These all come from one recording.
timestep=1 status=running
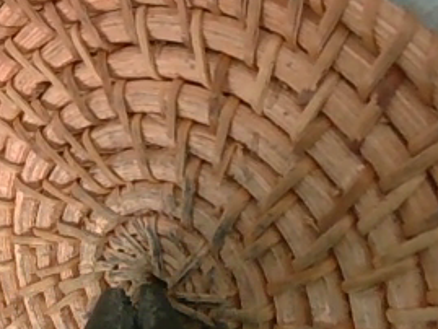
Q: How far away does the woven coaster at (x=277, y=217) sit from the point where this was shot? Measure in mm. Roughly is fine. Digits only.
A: 84
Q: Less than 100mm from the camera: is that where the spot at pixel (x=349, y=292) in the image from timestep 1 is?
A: yes
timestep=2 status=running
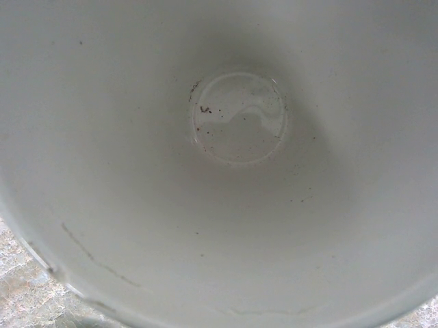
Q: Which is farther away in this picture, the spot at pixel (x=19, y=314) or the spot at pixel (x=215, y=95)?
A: spot at pixel (x=19, y=314)
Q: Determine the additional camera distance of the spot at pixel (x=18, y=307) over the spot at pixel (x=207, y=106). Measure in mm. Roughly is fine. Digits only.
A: 22
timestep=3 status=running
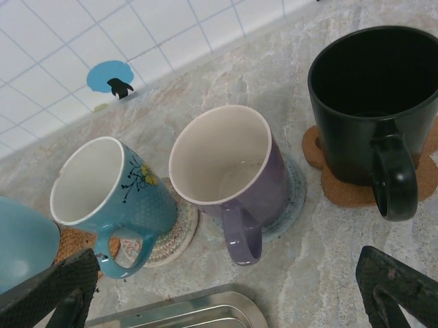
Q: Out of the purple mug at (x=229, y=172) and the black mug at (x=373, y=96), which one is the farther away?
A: purple mug
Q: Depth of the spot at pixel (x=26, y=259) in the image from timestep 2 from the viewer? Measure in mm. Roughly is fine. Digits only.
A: 156
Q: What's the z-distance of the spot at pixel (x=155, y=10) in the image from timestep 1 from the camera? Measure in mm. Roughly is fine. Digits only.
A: 86
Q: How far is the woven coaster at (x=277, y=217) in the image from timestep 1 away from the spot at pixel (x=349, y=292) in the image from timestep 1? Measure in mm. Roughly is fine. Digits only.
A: 12
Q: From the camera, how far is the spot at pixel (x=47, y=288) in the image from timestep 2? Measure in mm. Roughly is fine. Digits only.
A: 156
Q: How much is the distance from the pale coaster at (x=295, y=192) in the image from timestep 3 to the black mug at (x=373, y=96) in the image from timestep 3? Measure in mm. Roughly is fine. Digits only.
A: 108
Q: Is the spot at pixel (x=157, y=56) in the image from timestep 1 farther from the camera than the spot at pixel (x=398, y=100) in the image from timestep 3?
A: no
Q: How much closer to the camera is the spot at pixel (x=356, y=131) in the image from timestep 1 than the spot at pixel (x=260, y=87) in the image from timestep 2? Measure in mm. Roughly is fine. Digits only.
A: 61
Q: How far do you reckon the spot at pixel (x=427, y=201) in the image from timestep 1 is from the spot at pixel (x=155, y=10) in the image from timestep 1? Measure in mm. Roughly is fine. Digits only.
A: 41
